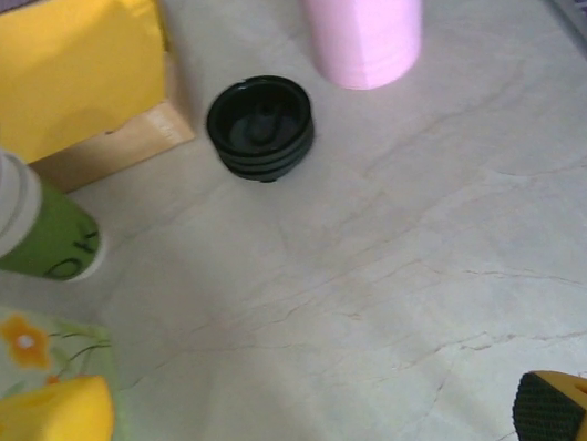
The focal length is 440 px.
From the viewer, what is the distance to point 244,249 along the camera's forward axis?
0.373 meters

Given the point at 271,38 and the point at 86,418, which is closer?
the point at 86,418

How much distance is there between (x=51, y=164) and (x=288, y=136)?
0.218 m

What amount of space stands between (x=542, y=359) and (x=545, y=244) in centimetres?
8.4

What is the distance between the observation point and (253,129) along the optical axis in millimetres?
379

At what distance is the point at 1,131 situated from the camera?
44.9cm

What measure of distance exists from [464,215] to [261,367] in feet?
0.649

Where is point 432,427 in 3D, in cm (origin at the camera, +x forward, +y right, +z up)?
(29.0, 9.5, -14.2)

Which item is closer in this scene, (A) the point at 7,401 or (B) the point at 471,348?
(A) the point at 7,401

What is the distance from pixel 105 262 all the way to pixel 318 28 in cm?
27.8

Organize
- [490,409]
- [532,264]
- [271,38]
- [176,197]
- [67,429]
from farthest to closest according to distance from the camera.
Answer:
1. [271,38]
2. [176,197]
3. [532,264]
4. [490,409]
5. [67,429]

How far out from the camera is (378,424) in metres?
0.299

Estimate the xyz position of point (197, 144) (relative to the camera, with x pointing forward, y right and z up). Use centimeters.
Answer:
(42.7, -9.3, 7.3)

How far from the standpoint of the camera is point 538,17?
0.388 m

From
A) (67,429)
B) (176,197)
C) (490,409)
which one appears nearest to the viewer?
(67,429)

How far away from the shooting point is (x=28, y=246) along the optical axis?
323 mm

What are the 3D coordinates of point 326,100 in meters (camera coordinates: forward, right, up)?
(0.409, 0.031, 0.112)

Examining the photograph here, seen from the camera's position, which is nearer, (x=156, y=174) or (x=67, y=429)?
(x=67, y=429)

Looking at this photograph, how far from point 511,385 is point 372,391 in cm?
9.4

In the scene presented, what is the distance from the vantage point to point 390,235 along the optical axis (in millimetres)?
347

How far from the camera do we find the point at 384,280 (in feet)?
1.099

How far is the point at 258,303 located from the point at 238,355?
43mm

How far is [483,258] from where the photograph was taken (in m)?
0.323
